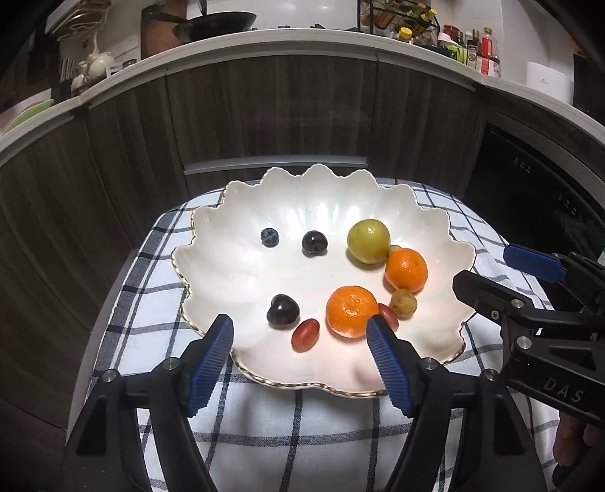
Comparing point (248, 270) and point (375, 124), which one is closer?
point (248, 270)

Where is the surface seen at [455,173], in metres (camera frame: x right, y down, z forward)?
(0.570, -0.308, 0.669)

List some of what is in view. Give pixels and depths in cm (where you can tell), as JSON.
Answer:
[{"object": "dark appliance", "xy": [529, 181]}, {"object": "white scalloped bowl", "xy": [235, 265], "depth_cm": 24.3}, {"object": "orange", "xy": [351, 310], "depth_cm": 17.7}, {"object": "checked cloth", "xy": [302, 423], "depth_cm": 14.5}, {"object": "red grape", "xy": [305, 335], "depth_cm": 17.8}, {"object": "dark cherry", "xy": [283, 310], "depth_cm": 19.0}]

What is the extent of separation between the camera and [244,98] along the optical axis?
519mm

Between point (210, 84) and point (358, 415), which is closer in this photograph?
point (358, 415)

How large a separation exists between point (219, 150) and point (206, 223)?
51.4cm

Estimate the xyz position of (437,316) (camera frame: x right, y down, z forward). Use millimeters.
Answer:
(127, 54, 183)

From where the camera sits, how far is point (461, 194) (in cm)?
69.8

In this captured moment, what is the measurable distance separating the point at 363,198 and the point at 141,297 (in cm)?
30.9

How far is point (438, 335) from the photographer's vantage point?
0.15 m

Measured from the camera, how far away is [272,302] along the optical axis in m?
0.20

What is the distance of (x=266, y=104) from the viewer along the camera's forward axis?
0.54m

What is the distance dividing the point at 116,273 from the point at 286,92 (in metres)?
0.93

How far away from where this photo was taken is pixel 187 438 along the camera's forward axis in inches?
1.64

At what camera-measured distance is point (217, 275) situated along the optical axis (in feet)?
0.70

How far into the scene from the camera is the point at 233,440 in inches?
5.16

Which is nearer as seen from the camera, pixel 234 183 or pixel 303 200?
pixel 234 183

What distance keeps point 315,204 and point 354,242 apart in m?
0.10
